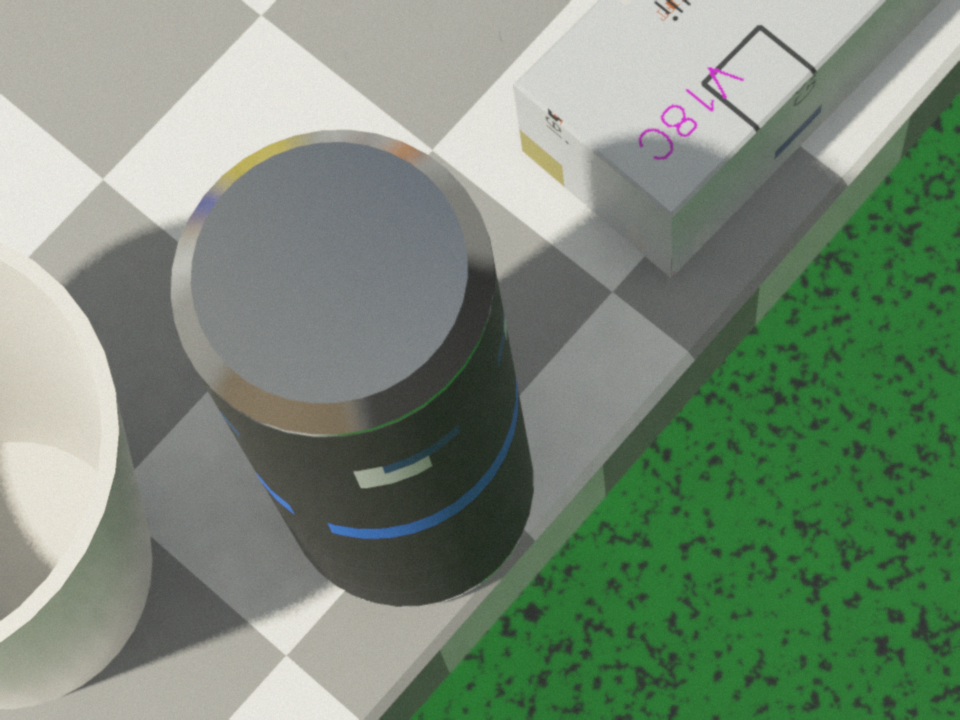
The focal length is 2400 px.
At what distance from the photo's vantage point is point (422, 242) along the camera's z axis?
386 mm

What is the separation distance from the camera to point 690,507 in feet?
4.20

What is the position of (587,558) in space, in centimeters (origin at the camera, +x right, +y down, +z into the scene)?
(5.7, 10.6, 127.4)

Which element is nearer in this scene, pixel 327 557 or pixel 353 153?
pixel 353 153

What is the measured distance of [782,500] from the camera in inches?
50.26

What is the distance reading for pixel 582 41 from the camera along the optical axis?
19.80 inches

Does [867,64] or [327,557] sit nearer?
[327,557]

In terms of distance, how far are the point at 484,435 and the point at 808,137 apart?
14.6 cm

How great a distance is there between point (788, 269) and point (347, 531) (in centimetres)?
14.3

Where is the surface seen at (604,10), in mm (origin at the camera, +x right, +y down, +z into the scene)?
(26, -74, 505)

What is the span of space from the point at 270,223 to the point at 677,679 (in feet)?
2.93

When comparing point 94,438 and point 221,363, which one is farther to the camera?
point 94,438

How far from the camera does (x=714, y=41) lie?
1.643 ft

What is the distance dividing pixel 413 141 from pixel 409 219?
0.15 meters

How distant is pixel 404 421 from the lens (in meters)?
0.38

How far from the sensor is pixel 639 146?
0.49 metres

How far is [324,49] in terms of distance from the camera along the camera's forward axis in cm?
54.7
